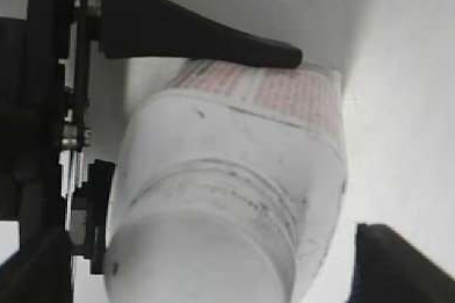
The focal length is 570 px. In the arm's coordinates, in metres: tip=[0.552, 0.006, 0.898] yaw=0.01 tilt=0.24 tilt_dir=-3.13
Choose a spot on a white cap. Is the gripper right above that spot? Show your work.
White cap: pixel (199, 261)
Spot straight below the gripper: (213, 267)
Gap right in the image: about -0.001 m
Gap up in the image: about 0.005 m
Image right, in the arm's axes = (cos(yaw), sin(yaw)) = (cos(0.01), sin(0.01)) = (1.000, 0.010)
Image up, in the arm's axes = (-sin(yaw), cos(yaw)) = (-0.010, 1.000)
Move = gap right * image right + gap up * image up = -0.001 * (1.000, 0.010) + 0.005 * (-0.010, 1.000) = (-0.001, 0.005) m
Target = tip + move = (0.552, 0.006) + (-0.001, 0.005) = (0.551, 0.011) m
Distance to move = sqrt((-0.001)^2 + 0.005^2) = 0.005 m
Lined up (within 0.02 m)? 0.005 < 0.02, so yes
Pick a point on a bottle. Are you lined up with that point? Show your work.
Bottle: pixel (232, 174)
Spot straight below the gripper: (213, 267)
Gap right in the image: about 0.002 m
Gap up in the image: about 0.017 m
Image right, in the arm's axes = (cos(yaw), sin(yaw)) = (cos(0.01), sin(0.01)) = (1.000, 0.010)
Image up, in the arm's axes = (-sin(yaw), cos(yaw)) = (-0.010, 1.000)
Move = gap right * image right + gap up * image up = 0.002 * (1.000, 0.010) + 0.017 * (-0.010, 1.000) = (0.002, 0.017) m
Target = tip + move = (0.552, 0.006) + (0.002, 0.017) = (0.554, 0.023) m
Distance to move = sqrt(0.002^2 + 0.017^2) = 0.017 m
Lined up (within 0.02 m)? 0.017 < 0.02, so yes
